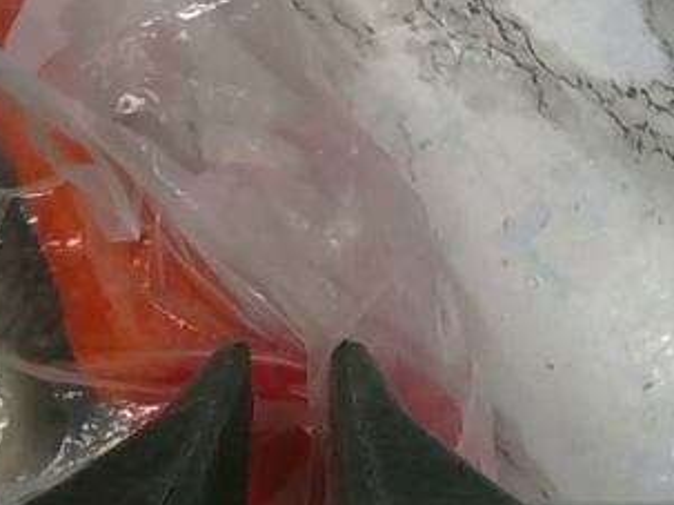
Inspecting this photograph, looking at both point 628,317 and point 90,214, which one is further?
point 628,317

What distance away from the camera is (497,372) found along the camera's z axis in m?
0.223

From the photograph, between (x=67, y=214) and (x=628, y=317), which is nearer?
(x=67, y=214)

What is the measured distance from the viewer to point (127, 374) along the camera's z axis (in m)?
0.187

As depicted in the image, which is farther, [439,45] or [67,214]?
[439,45]

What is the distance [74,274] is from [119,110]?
1.71 inches

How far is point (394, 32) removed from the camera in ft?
0.747

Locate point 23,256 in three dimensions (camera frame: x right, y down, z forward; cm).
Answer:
(-7.5, 0.1, 20.8)

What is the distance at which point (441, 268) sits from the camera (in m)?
0.224

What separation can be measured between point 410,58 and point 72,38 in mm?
85

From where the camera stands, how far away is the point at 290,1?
0.231 meters

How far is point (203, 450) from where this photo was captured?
0.339 ft

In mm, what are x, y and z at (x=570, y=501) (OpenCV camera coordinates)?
(59, 62, 219)

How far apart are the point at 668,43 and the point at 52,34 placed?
152 mm

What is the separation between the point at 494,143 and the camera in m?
0.223

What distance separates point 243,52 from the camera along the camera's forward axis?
223 mm

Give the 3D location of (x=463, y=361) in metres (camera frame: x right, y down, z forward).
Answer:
(0.032, 0.027, 0.221)

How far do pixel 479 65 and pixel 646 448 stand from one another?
4.11 inches

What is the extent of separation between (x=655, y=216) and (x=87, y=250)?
0.136m

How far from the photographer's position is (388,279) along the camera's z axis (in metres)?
0.206

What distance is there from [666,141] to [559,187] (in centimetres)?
2.8
